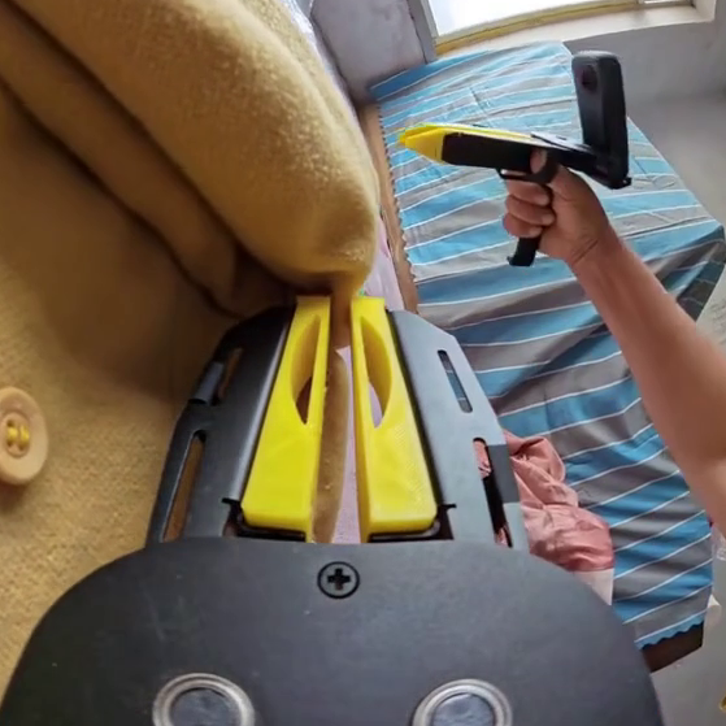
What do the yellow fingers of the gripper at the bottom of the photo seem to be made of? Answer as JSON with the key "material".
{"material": "plastic"}
Let me know how far beyond the blue striped sheet seen at (543,346) the spot at pixel (534,53) sits along the viewing direction.
26.3 centimetres.
What's the depth to the spot at pixel (591,477)?
89.6 centimetres.
Give an estimate of the distance between the spot at pixel (552,57) and the blue striped sheet seen at (543,346).
144.7 centimetres.
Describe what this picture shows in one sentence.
A black and yellow gripper holds the edge of a mustard-coloured cloth, while a hand on the right holds up a similar black and yellow gripper in front of a bed with a blue and grey striped sheet.
in the picture how much farther away the spot at pixel (416,25) is than the spot at pixel (575,413)
30.3 centimetres.
